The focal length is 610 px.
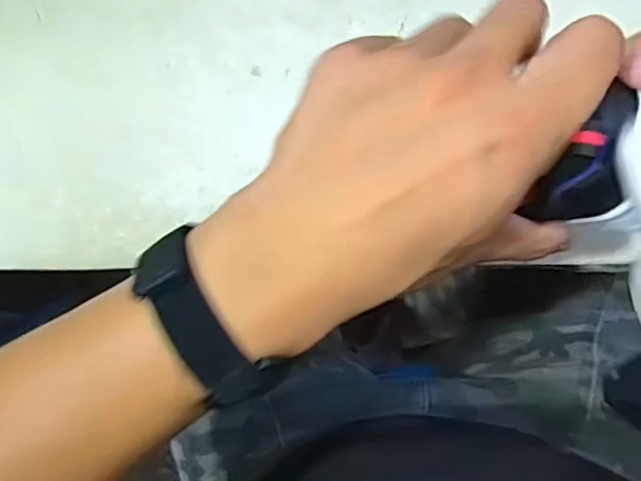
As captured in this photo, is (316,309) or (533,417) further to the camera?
(533,417)

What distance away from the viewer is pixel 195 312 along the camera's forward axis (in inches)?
8.52

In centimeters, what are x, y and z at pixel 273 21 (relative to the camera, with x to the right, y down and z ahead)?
(-3.2, -14.6, 40.0)

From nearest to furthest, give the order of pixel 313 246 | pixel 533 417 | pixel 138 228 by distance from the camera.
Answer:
pixel 313 246 < pixel 138 228 < pixel 533 417

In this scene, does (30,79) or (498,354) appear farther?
(498,354)

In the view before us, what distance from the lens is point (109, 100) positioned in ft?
1.33

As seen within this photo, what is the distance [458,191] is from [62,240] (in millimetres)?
294

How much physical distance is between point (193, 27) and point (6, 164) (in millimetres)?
161

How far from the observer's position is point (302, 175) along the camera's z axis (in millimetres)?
221

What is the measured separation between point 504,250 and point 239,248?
112 mm

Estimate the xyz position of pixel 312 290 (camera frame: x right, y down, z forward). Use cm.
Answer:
(-0.4, 1.7, 21.7)

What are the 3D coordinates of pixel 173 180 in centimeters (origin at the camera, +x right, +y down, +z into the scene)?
(-10.0, -4.0, 40.3)

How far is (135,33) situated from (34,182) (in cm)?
12.5

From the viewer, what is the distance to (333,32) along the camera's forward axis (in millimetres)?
401

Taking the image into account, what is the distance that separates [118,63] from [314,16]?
0.452ft

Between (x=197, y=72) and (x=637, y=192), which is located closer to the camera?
(x=637, y=192)

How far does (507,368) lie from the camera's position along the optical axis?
0.58 meters

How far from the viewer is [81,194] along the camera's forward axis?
1.335 ft

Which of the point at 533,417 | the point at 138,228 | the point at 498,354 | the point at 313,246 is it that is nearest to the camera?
the point at 313,246

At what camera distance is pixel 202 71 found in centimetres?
40.3

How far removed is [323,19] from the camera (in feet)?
1.31

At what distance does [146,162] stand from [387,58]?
0.23 m

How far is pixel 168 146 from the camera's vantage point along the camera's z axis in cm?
40.4
